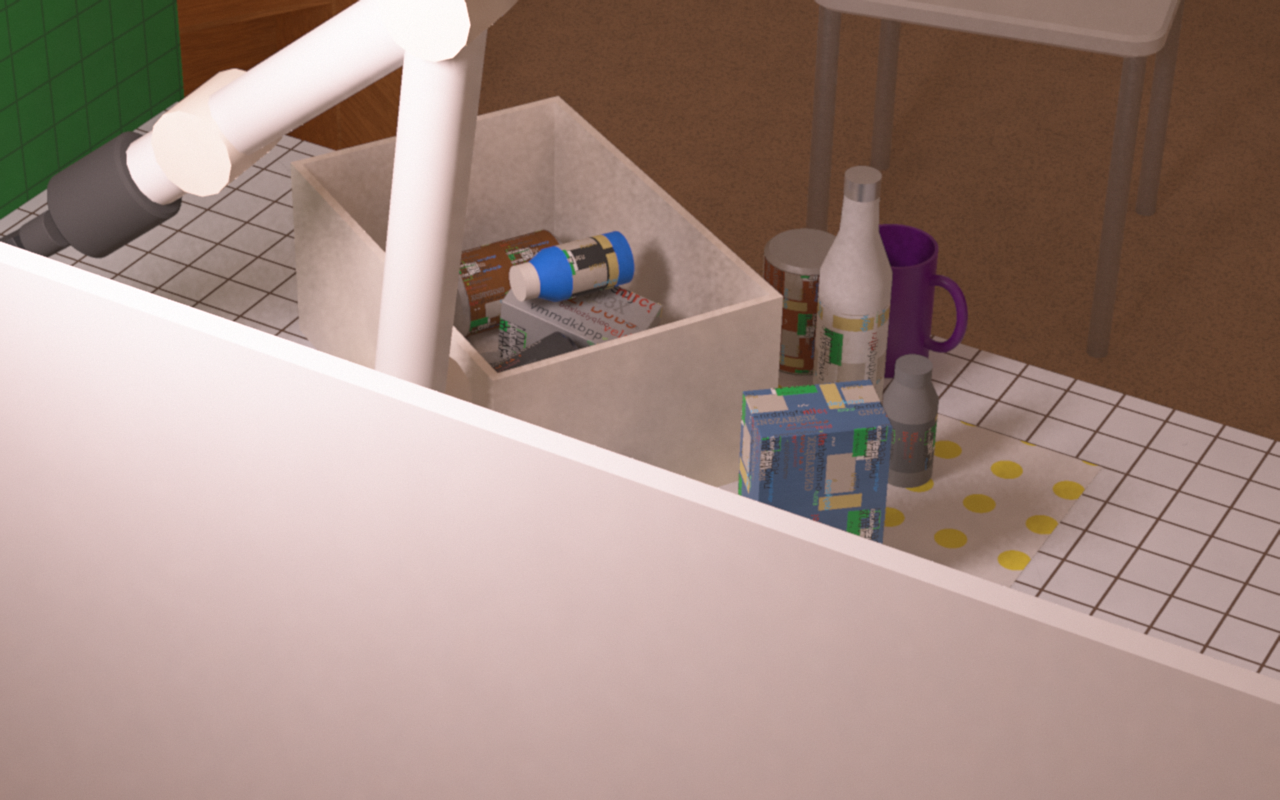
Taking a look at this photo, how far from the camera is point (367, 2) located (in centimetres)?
200.2

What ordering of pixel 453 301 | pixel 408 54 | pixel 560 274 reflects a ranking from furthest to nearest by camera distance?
pixel 560 274 > pixel 453 301 > pixel 408 54

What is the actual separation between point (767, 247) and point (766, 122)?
1751 mm

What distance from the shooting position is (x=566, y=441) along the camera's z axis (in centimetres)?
181.1

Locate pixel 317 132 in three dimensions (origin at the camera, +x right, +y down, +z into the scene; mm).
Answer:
(-445, -369, 3993)

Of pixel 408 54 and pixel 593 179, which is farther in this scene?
pixel 593 179

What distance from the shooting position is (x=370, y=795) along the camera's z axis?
2057mm

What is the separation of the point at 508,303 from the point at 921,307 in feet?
1.187

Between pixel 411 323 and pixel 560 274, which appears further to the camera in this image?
pixel 560 274

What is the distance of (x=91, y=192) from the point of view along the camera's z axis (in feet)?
7.245

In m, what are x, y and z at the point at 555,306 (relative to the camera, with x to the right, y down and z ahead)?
(-0.071, -0.078, 2.417)

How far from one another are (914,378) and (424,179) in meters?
0.506

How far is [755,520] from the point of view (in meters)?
1.746

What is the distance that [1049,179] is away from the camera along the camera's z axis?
4.101m

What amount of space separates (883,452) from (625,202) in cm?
42.7

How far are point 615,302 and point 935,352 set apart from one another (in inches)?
12.47

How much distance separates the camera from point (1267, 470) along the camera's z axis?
242.5cm

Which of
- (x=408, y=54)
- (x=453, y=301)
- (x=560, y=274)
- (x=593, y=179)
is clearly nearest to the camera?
(x=408, y=54)

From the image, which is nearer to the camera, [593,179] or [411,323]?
[411,323]

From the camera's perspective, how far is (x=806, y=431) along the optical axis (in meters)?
2.168

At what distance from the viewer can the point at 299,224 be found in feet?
8.198

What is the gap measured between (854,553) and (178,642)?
590mm

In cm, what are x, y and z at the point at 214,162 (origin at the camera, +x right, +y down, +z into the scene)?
(-31.8, -17.7, 216.2)
